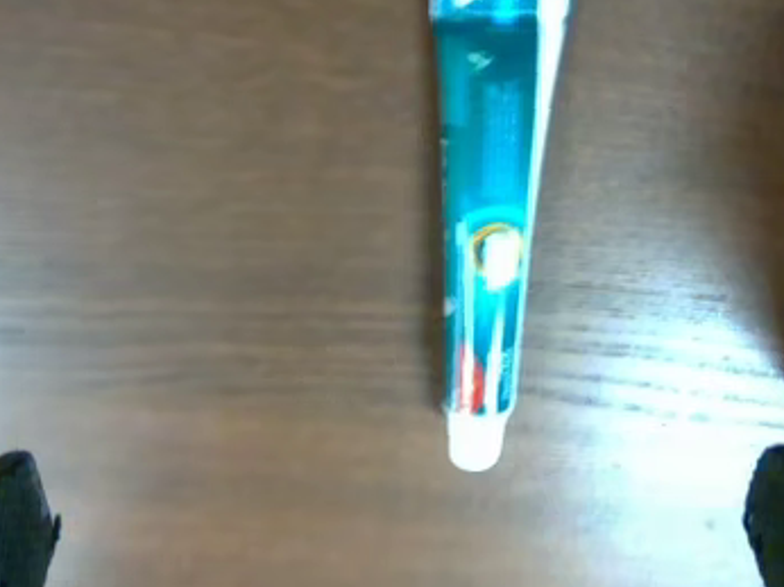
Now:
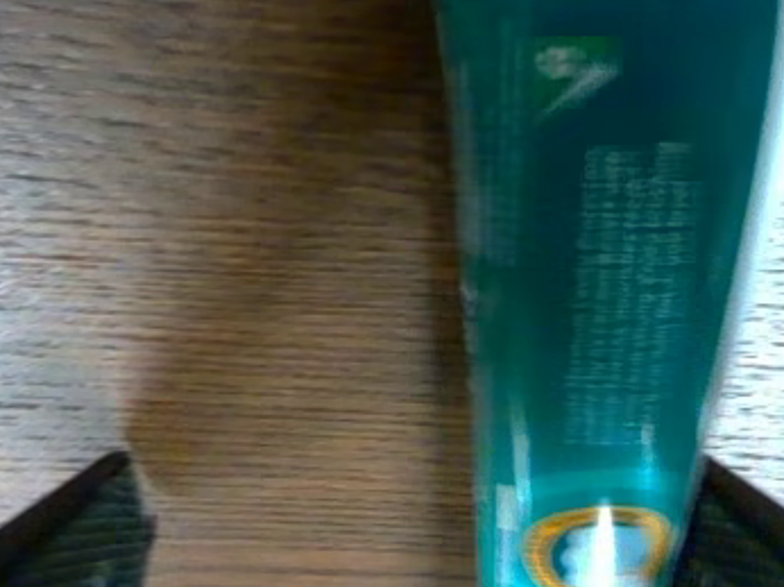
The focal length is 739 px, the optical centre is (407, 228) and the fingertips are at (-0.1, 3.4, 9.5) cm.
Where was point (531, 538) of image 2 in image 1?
[468, 244]
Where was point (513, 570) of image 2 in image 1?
[458, 258]
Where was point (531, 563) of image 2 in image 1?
[469, 256]
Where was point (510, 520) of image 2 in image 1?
[457, 232]
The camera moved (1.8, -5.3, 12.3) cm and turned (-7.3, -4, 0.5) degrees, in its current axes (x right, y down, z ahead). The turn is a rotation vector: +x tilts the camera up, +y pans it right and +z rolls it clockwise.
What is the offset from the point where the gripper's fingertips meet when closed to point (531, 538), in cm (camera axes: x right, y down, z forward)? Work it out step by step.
Same point in image 1: (468, 244)
Lens distortion: small
With the camera's turn undone = (468, 244) rotated by (7.3, 4, -0.5) degrees = (521, 148)
Disparity in y = 148 - 538 = -390 px
Pixels from centre = 148 - 228 = -80 px
Depth = (focal length * move down - pixels from centre * move ahead) / disparity = (739 * (-5.3) - (-80) * 12.3) / (-390) = (-3916.7 - (-984)) / (-390) = -2932.7 / (-390) = 7.5 cm
Right of the camera = (x - centre x) * depth / focal length = (531 - 407) * 7.5 / 739 = 1.3 cm
Down from the camera = (y - centre y) * depth / focal length = (538 - 228) * 7.5 / 739 = 3.1 cm
Offset = (right, down, depth) - fingertips = (1.3, 3.1, 7.5) - (-0.1, 3.4, 9.5) = (1.4, -0.3, -2.0) cm
Between the fingers? maybe
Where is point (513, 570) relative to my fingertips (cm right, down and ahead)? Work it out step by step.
Same point in image 1: (458, 258)
Lens distortion: small
With the camera's turn undone = (458, 258) rotated by (7.3, 4, -0.5) degrees = (510, 163)
Disparity in y = 163 - 570 = -407 px
Pixels from centre = 163 - 228 = -65 px
Depth = (focal length * move down - pixels from centre * move ahead) / disparity = (739 * (-5.3) - (-65) * 12.3) / (-407) = (-3916.7 - (-799.5)) / (-407) = -3117.2 / (-407) = 7.7 cm
Right of the camera = (x - centre x) * depth / focal length = (513 - 407) * 7.7 / 739 = 1.1 cm
Down from the camera = (y - centre y) * depth / focal length = (570 - 228) * 7.7 / 739 = 3.6 cm
Offset = (right, down, depth) - fingertips = (1.1, 3.6, 7.7) - (-0.1, 3.4, 9.5) = (1.2, 0.2, -1.8) cm
Between the fingers? yes
